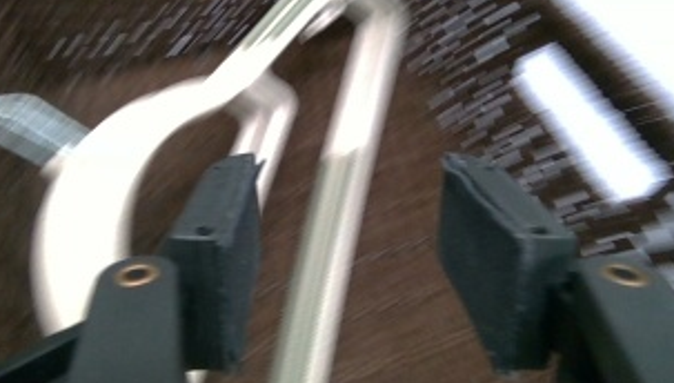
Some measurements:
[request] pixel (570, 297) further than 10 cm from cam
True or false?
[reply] false
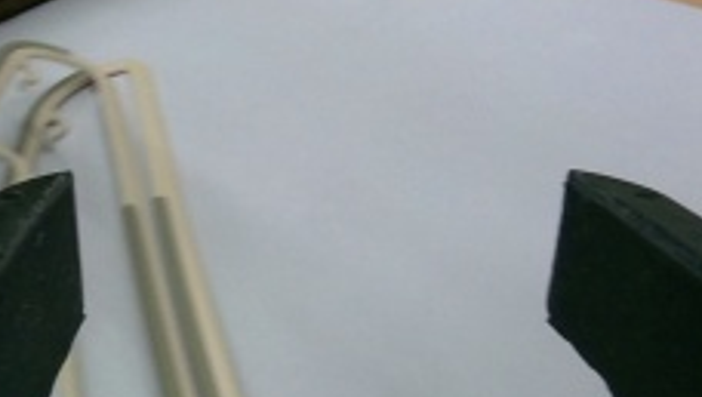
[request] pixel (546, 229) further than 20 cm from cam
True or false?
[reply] true
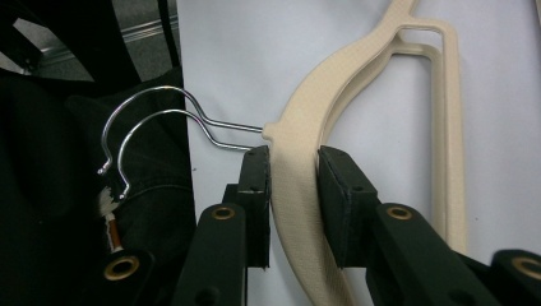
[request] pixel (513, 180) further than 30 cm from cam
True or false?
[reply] false
